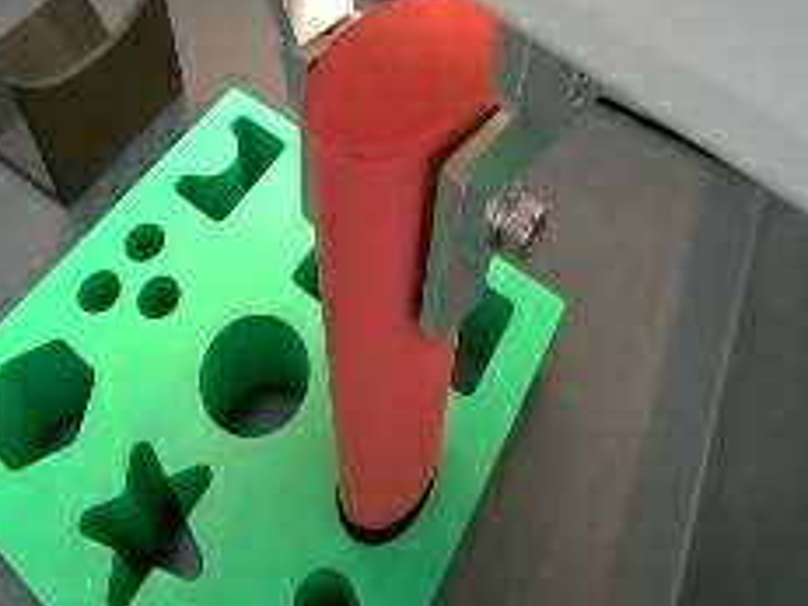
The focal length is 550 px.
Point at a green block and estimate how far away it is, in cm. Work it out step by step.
Position in the image: (99, 436)
Opposite edges: (14, 309), (437, 583)
Size in pixels = √((437 - 14)² + (583 - 309)²) = 504 px
True size ≈ 23.0 cm
Depth = focal length × true size / size in pixels = 550 × 23.0 / 504 = 25.1 cm
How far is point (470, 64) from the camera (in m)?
0.129
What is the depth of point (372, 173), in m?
0.120
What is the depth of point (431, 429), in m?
0.195
